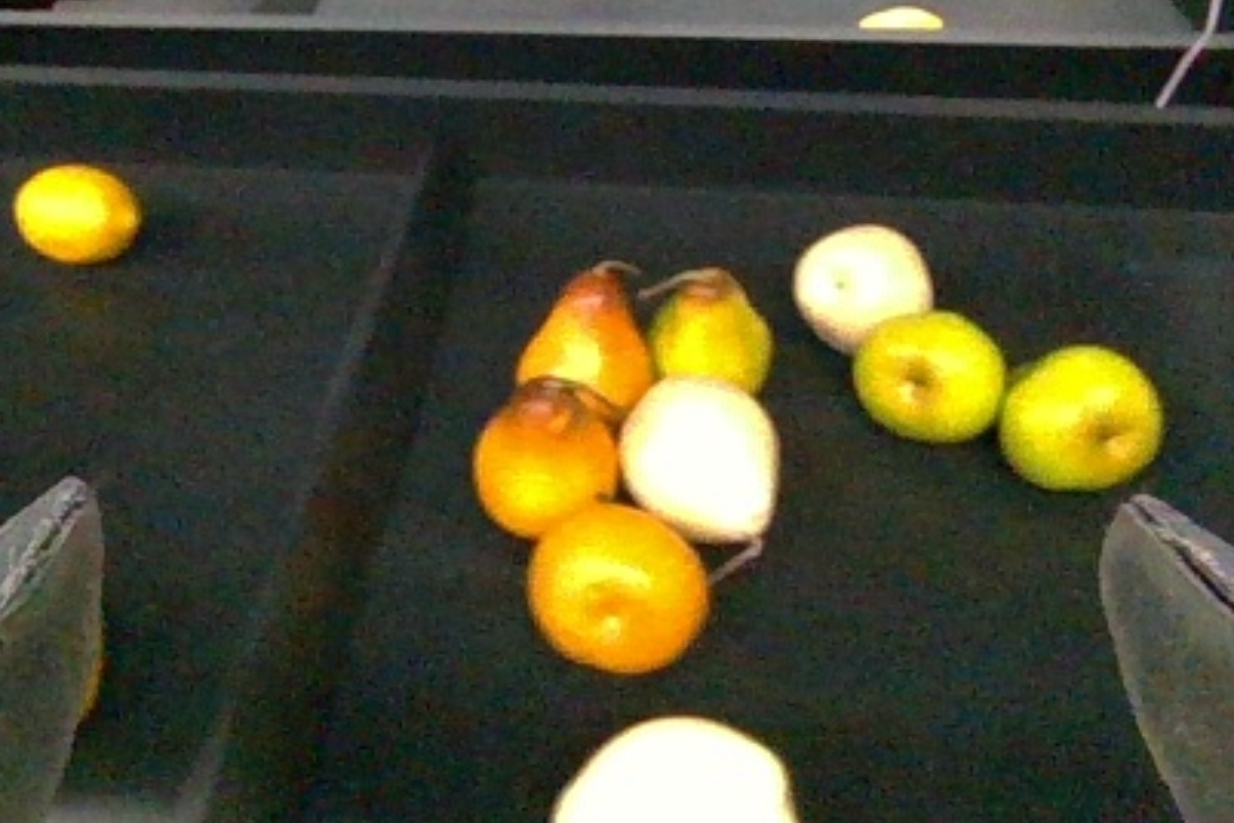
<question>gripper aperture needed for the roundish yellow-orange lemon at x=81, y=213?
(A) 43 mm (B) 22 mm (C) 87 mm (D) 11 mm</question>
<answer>C</answer>
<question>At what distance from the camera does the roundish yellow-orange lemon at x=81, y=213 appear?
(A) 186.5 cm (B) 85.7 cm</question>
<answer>B</answer>
